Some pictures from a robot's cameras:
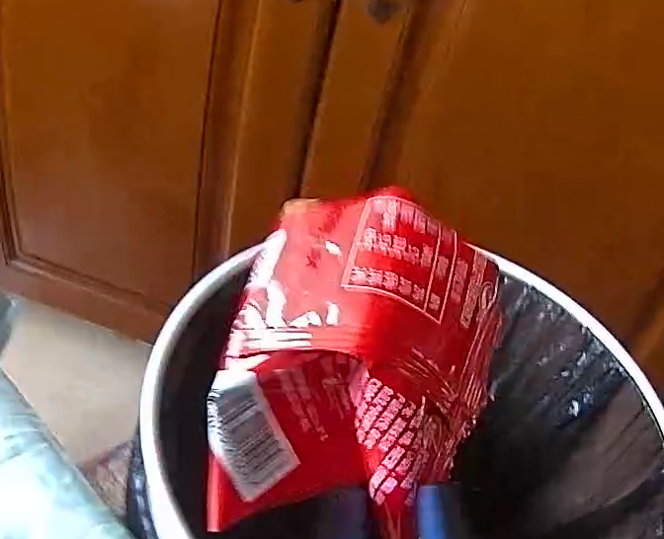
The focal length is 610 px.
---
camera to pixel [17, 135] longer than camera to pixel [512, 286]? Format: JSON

{"result": true}

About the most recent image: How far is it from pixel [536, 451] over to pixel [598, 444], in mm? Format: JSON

{"result_mm": 37}

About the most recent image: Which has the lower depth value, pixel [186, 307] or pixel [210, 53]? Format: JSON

{"result": "pixel [186, 307]"}

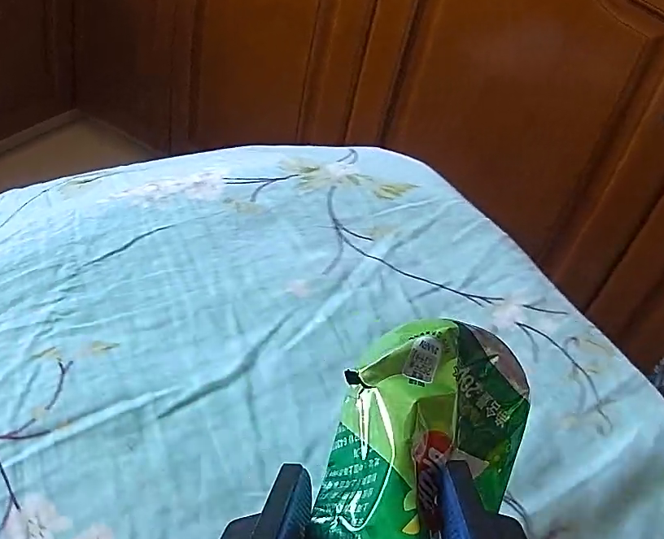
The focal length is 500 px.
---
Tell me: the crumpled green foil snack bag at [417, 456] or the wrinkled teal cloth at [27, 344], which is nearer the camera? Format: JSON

{"result": "crumpled green foil snack bag"}

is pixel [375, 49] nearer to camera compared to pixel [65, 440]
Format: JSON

{"result": false}

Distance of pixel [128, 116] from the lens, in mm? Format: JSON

{"result_mm": 1128}

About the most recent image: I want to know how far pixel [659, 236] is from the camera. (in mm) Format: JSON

{"result_mm": 540}

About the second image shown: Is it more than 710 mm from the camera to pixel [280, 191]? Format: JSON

{"result": false}

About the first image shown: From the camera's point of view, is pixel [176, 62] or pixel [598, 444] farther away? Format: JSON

{"result": "pixel [176, 62]"}

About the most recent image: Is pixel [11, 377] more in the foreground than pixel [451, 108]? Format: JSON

{"result": true}

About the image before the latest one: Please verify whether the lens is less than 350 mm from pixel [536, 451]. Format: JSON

{"result": true}

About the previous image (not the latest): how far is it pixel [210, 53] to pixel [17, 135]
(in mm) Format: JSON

{"result_mm": 278}

